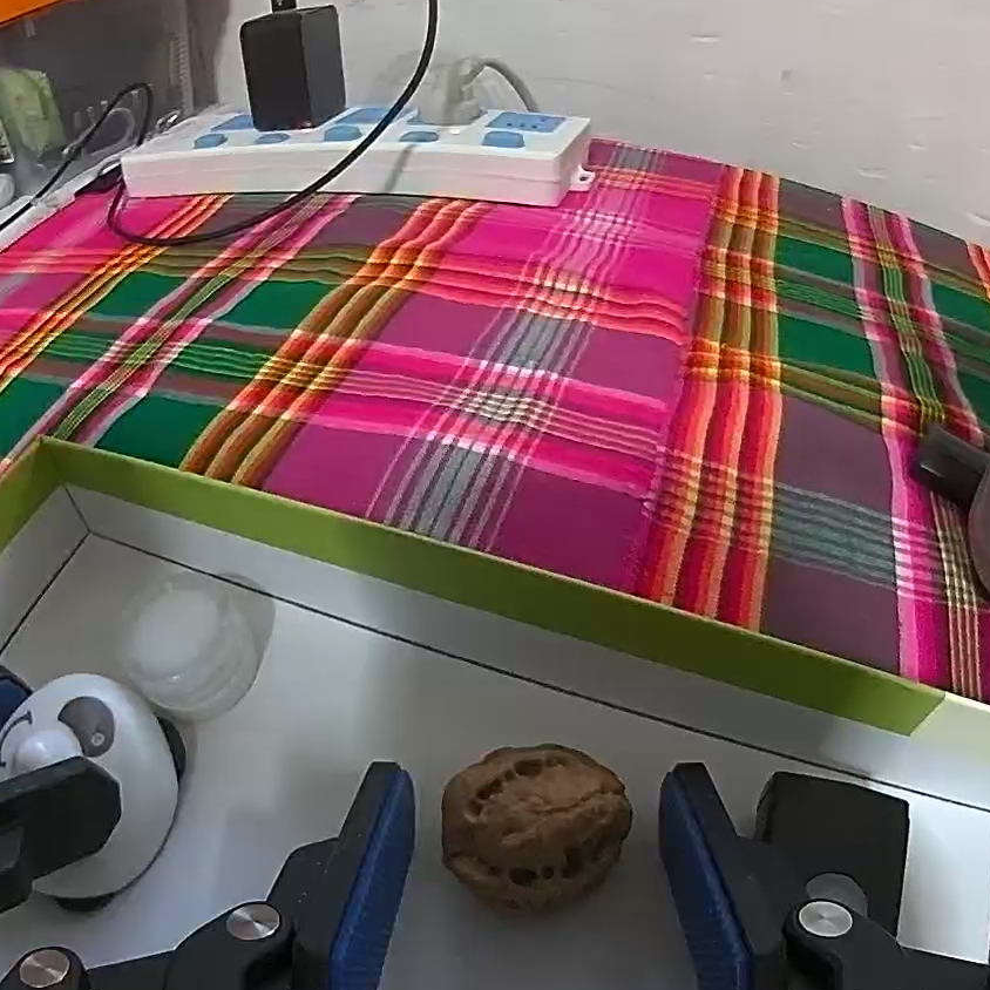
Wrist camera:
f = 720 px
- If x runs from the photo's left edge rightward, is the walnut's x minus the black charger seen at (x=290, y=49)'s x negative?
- No
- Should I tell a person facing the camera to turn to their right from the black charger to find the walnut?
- No
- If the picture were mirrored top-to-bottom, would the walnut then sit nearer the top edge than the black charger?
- Yes
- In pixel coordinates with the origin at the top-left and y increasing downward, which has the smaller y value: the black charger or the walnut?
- The black charger
